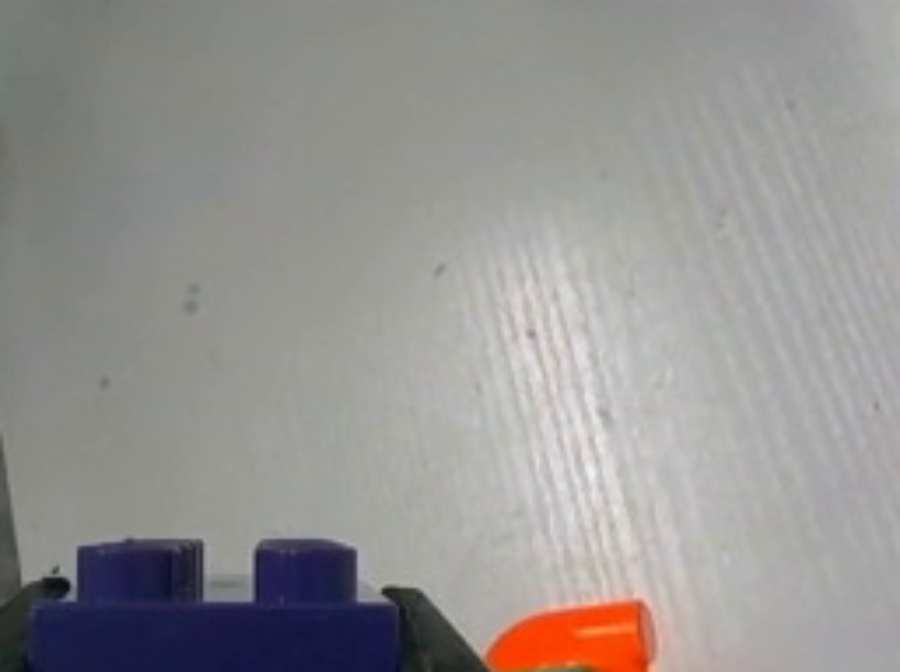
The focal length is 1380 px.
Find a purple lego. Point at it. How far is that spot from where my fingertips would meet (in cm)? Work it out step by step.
Where the fingertips would meet: at (222, 615), depth ≈ 14.9 cm
Purple lego: at (141, 642), depth ≈ 11.6 cm
Ahead = object depth - fingertip depth = 11.6 - 14.9 = -3.3 cm
Right of the fingertips ≈ -0.6 cm
Down from the fingertips ≈ -0.2 cm
Total distance = sqrt(ahead^2 + right^2 + down^2) = sqrt((-3.3)^2 + (-0.6)^2 + (-0.2)^2) = 3.4 cm
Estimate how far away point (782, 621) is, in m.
0.32
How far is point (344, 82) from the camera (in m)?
0.41
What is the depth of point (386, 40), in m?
0.41
